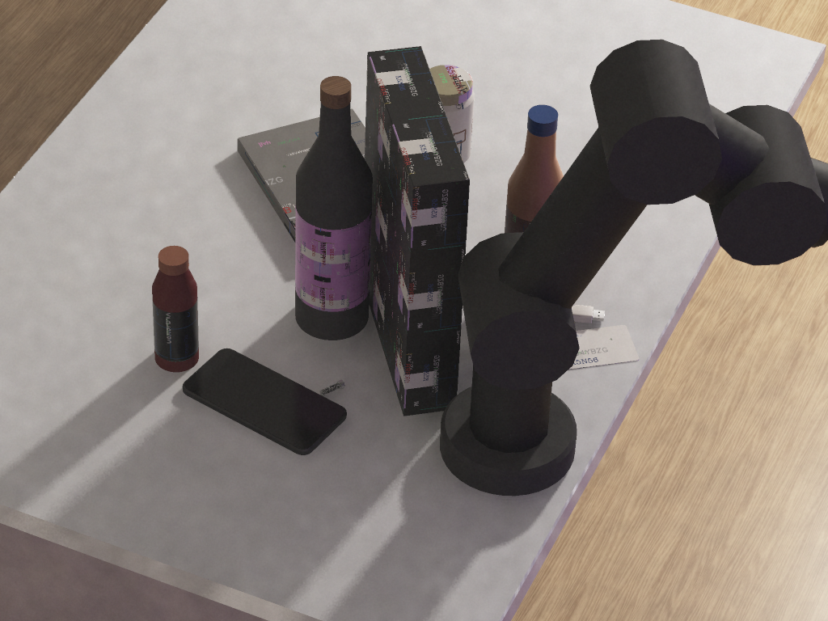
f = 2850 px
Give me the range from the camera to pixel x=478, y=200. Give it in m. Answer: 3.08
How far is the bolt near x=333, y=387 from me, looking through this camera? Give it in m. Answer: 2.85
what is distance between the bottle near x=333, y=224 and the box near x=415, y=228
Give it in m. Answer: 0.16
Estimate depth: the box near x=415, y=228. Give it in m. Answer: 2.67
